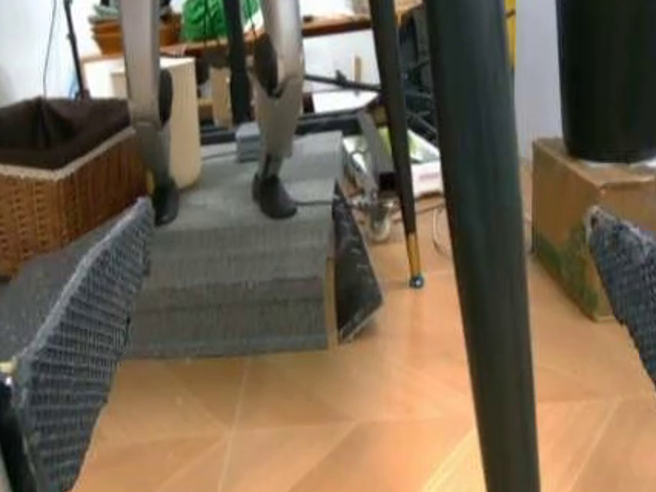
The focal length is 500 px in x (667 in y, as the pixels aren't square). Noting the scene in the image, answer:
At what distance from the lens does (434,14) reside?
28.6cm

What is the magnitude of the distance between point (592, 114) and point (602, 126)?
2.6 cm

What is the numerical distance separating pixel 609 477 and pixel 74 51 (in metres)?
2.07

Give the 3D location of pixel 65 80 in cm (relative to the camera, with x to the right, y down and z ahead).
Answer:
(-137.2, -64.9, 250.7)

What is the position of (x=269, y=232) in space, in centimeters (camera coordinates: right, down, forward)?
(-12.8, -2.4, 109.0)

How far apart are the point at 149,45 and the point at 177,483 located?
2.061 feet

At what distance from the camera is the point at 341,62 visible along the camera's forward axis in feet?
7.70

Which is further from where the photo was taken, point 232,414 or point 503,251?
point 232,414

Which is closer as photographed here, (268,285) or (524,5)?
(268,285)

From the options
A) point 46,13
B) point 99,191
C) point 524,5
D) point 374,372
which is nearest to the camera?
point 374,372

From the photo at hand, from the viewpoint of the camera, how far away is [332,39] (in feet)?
7.61

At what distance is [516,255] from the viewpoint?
30.6 centimetres

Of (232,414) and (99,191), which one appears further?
(99,191)

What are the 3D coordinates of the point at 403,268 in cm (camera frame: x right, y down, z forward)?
(17.3, 3.5, 114.6)

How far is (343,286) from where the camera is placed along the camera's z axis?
3.282ft

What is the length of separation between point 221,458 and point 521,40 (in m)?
1.40

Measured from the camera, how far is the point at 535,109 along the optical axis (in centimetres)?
154.4

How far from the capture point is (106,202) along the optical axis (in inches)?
43.41

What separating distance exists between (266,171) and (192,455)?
0.58 metres

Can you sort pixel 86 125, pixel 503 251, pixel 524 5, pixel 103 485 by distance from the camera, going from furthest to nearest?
1. pixel 524 5
2. pixel 86 125
3. pixel 103 485
4. pixel 503 251

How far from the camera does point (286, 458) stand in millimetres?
722

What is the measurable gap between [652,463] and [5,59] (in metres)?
2.94

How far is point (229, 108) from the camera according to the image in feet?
6.79
